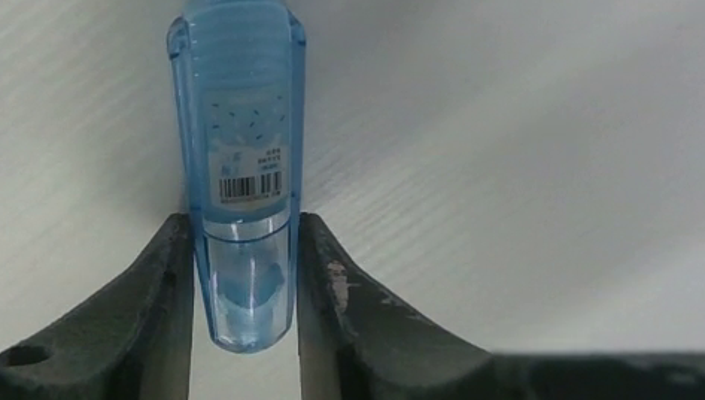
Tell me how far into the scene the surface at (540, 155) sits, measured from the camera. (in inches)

6

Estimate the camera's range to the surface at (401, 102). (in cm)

15

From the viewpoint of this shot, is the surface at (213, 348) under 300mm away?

Yes.

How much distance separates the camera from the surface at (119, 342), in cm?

8

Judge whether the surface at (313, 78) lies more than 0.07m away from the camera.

Yes.

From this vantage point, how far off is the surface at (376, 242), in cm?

17

